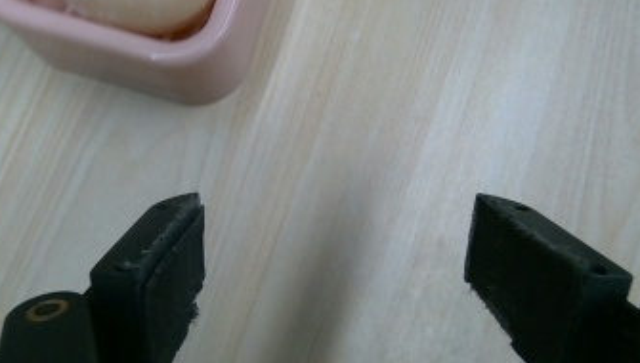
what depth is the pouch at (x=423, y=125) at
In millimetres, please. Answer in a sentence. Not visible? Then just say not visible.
not visible
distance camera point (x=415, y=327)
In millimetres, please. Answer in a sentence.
It's roughly 150 millimeters from the lens.
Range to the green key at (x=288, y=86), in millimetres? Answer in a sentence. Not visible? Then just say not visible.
not visible
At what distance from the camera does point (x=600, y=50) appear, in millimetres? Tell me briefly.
Estimated at 173 millimeters.
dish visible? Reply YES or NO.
YES
